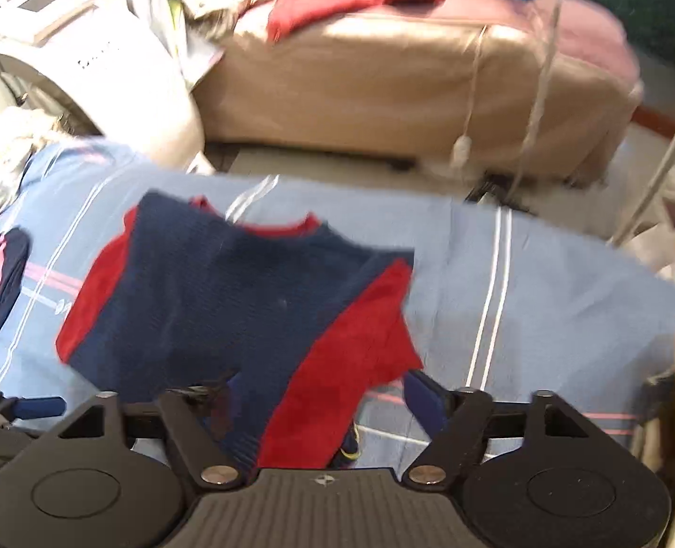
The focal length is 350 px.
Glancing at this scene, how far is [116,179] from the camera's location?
49.9cm

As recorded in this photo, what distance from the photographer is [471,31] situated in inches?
26.02

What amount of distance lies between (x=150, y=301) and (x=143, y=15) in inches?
37.15

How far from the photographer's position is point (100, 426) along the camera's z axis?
6.9cm

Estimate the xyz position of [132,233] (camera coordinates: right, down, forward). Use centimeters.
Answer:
(-26.1, -5.5, 39.6)

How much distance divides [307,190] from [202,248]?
14.2 cm

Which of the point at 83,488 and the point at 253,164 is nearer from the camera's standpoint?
the point at 83,488

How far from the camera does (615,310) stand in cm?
27.1

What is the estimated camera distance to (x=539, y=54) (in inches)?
24.17

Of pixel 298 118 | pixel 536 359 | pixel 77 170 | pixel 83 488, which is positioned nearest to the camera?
pixel 83 488

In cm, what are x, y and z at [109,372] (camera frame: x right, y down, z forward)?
(-24.4, 10.3, 31.0)

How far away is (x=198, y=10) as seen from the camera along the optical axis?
30.46 inches

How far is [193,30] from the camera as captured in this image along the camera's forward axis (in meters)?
0.867

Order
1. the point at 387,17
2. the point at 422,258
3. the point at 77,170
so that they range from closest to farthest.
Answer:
the point at 422,258, the point at 77,170, the point at 387,17

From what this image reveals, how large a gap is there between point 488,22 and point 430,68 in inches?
8.35

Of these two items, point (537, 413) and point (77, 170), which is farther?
point (77, 170)

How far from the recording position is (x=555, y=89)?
2.180 ft

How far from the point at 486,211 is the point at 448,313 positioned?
13.7cm

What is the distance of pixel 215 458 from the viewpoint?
5.9 cm

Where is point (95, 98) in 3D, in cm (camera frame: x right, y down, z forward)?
(-62.4, -46.9, 67.6)

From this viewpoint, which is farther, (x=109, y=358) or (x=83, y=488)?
(x=109, y=358)

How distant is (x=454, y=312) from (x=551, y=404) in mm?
245

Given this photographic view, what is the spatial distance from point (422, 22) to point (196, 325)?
84.7cm
